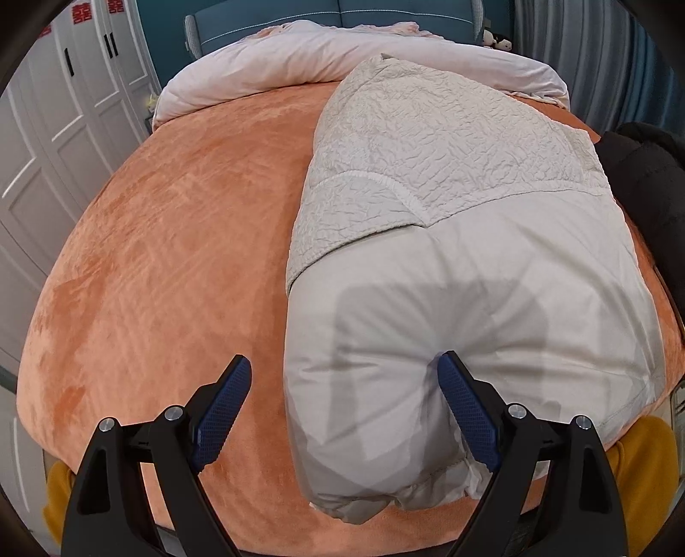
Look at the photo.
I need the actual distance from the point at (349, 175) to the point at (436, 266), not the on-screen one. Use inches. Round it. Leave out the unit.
3
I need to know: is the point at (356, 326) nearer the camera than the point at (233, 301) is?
Yes
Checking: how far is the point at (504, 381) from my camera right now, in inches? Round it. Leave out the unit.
4
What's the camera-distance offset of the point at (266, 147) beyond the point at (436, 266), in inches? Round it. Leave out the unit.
12
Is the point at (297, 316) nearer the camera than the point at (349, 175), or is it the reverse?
point at (297, 316)
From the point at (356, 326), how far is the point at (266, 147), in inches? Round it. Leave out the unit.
17
